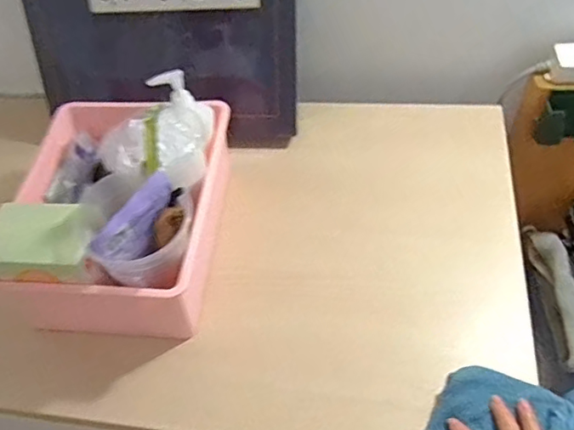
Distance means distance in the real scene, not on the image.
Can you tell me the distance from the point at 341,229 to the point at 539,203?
0.423 metres

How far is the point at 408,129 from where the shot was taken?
848mm

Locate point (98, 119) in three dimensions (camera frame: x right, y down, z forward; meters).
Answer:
(-0.264, -0.132, 0.762)

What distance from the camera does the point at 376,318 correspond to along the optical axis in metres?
0.666

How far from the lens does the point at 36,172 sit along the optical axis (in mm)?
708

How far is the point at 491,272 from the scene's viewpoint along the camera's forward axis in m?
0.687

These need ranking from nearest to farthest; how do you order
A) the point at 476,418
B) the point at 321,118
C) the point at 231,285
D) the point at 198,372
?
1. the point at 476,418
2. the point at 198,372
3. the point at 231,285
4. the point at 321,118

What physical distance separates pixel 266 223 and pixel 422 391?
30.0cm

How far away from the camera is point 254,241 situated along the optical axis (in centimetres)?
73.6

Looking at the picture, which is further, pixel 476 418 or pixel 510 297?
pixel 510 297

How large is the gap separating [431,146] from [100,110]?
1.549 ft

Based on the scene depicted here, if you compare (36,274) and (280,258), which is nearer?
(36,274)

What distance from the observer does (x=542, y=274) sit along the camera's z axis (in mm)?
988

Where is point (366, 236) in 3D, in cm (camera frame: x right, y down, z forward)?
(10.4, 3.1, 74.5)

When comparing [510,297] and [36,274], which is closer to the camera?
[36,274]

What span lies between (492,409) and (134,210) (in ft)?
1.336

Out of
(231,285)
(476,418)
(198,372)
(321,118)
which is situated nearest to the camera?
(476,418)

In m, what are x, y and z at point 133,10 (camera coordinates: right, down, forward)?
(-0.209, -0.275, 0.762)

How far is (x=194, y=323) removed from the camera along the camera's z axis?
64.3 centimetres

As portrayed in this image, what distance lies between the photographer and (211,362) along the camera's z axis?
2.034 ft

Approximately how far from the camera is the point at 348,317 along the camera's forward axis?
668mm

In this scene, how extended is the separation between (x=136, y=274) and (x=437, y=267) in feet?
1.234

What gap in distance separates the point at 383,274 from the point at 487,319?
131 millimetres
